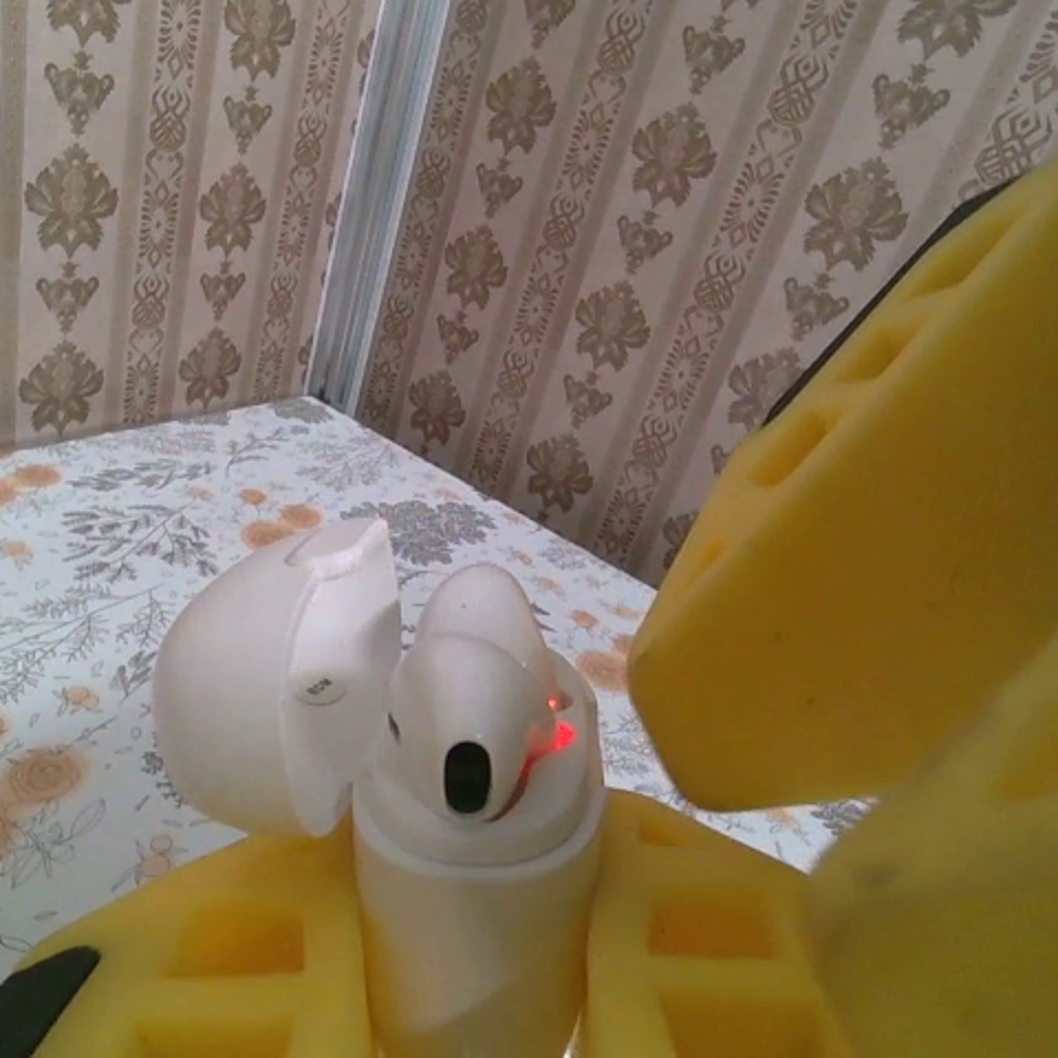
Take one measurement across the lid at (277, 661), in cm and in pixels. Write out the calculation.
True size ≈ 2.4 cm
Edge pixels: (277, 543), (277, 832)
Size in the image = 832 - 543 = 289 px
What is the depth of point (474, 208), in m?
0.75
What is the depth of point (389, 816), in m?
0.06
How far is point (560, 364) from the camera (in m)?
0.74
